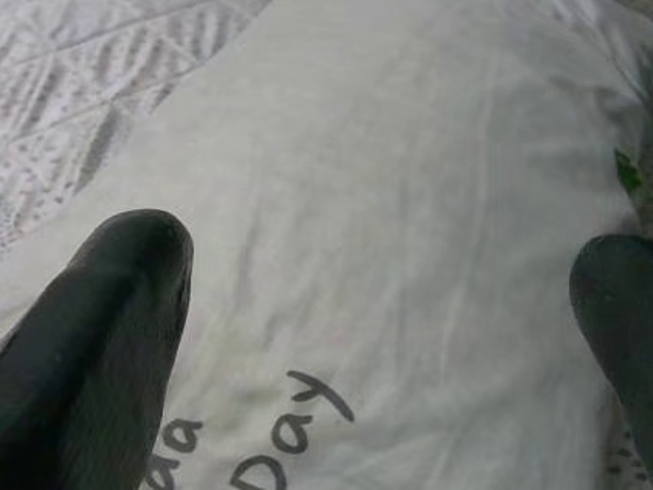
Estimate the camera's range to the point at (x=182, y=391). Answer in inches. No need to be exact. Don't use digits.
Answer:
Eleven inches.
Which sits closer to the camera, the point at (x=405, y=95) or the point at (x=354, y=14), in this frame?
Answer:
The point at (x=405, y=95).
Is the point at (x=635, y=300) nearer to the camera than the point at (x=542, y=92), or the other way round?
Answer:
The point at (x=635, y=300).
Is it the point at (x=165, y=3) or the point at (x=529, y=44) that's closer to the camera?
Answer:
The point at (x=529, y=44).
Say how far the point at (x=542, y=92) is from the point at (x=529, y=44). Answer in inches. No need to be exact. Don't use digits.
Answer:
Two inches.
